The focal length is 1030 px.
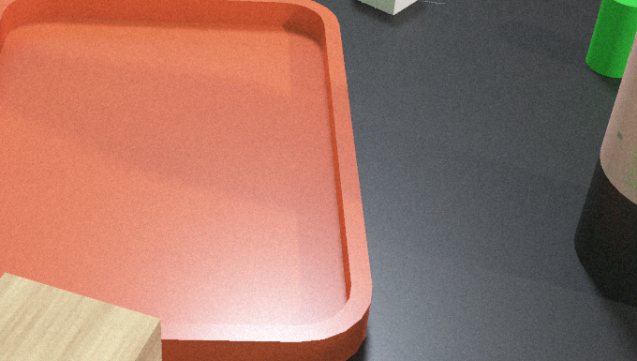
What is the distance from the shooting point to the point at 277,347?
0.319m

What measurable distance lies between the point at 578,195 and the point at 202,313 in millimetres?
163

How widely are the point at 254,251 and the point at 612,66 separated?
21.0 centimetres

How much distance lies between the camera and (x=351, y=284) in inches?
13.38

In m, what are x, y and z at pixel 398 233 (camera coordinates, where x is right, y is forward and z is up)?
(0.030, 0.386, -0.020)

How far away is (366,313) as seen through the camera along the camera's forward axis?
0.334m

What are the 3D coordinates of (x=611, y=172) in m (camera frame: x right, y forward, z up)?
(0.100, 0.353, 0.003)

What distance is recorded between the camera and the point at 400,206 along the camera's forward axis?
0.398m

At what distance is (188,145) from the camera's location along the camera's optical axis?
41.3 cm

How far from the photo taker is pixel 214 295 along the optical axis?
34.9cm

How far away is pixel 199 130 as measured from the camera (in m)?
0.422

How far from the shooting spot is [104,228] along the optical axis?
37.1 cm

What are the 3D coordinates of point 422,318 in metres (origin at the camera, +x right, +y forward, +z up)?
(0.036, 0.352, -0.047)

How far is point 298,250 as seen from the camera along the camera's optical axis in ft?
1.212
